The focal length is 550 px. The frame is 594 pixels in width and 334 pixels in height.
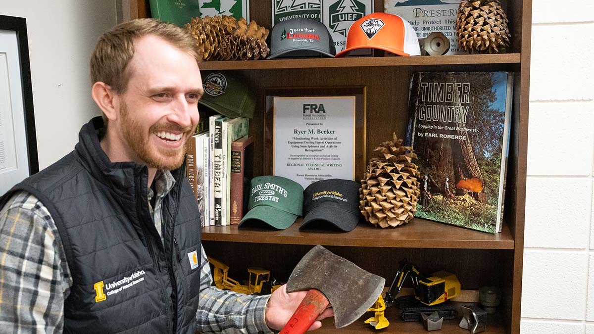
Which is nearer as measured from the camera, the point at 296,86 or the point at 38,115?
the point at 38,115

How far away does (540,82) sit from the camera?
1498 mm

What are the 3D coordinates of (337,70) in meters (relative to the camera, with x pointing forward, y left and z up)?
(1.88, -0.14, 0.33)

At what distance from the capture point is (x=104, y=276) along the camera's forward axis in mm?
1110

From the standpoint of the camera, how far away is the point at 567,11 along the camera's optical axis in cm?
147

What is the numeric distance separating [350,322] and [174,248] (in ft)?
1.47

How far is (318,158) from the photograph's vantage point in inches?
73.4

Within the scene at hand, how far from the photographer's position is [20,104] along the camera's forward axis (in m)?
1.33

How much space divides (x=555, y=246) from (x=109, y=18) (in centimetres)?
160

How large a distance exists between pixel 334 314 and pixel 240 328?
0.90 ft

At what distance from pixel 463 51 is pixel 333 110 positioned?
449mm

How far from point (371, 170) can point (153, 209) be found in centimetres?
69

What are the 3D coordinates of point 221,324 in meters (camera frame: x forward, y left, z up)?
(1.47, 0.20, -0.42)

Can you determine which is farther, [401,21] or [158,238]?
[401,21]

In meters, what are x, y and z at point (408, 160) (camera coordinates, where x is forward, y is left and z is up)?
(1.68, -0.34, 0.02)

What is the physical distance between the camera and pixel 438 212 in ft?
5.65

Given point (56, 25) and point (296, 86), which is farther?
point (296, 86)

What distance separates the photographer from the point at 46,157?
1542mm

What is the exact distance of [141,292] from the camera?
117 cm

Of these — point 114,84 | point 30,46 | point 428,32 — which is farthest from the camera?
point 428,32

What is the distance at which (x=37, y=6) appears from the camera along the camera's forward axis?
1.48 meters

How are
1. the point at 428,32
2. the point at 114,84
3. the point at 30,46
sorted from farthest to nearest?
the point at 428,32, the point at 30,46, the point at 114,84

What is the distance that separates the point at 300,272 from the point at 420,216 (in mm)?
508
